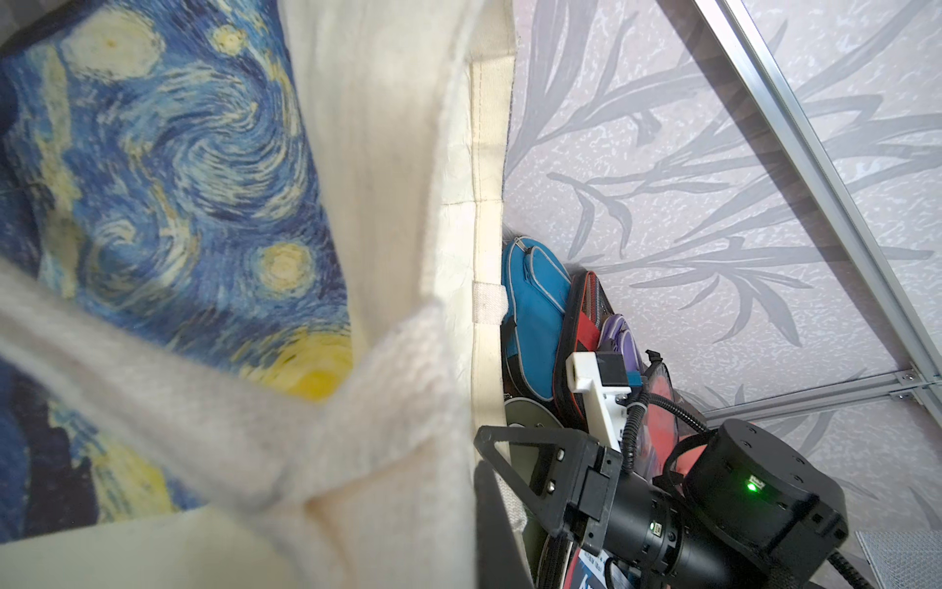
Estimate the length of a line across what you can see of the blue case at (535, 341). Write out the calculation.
True size: about 24.8 cm
Edges: (535, 399), (536, 241)
Size in the image = sqrt((536 - 535)^2 + (399 - 241)^2) = 158 px
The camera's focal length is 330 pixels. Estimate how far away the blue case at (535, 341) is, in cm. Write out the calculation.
Distance = focal length * true size / size in the image = 330 * 24.8 / 158 = 51.8 cm
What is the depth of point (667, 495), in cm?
24.4
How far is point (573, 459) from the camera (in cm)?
22.9
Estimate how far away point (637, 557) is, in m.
0.227
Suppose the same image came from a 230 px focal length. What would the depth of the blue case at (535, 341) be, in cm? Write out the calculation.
Distance = focal length * true size / size in the image = 230 * 24.8 / 158 = 36.1 cm
